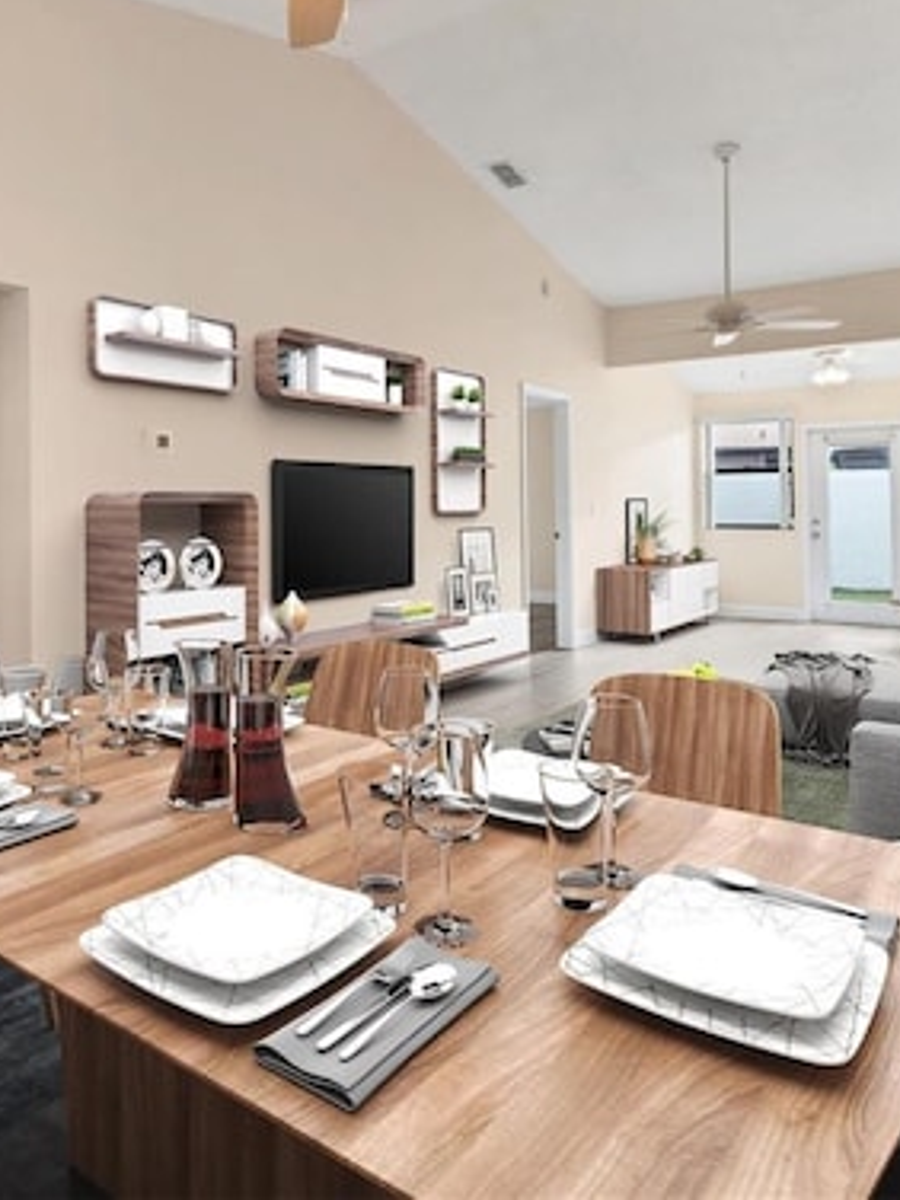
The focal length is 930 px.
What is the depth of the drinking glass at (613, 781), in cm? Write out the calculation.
Endpoints: (615, 692), (605, 891)
Physical size ~ 25.0 cm
Apparent size = sqrt((615 - 605)**2 + (891 - 692)**2) = 199 px
Depth = focal length * physical size / apparent size = 930 * 25.0 / 199 = 116.8 cm
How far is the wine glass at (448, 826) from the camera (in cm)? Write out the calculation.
Endpoints: (448, 722), (448, 946)
Physical size ~ 26.6 cm
Apparent size = 946 - 722 = 224 px
Depth = focal length * physical size / apparent size = 930 * 26.6 / 224 = 110.4 cm
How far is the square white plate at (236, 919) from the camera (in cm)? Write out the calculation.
Endpoints: (102, 924), (372, 909)
Physical size ~ 28.4 cm
Apparent size = sqrt((372 - 102)**2 + (924 - 909)**2) = 270 px
Depth = focal length * physical size / apparent size = 930 * 28.4 / 270 = 97.8 cm
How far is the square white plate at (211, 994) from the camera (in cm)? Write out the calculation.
Endpoints: (79, 943), (396, 927)
Physical size ~ 30.7 cm
Apparent size = sqrt((396 - 79)**2 + (943 - 927)**2) = 317 px
Depth = focal length * physical size / apparent size = 930 * 30.7 / 317 = 90.1 cm
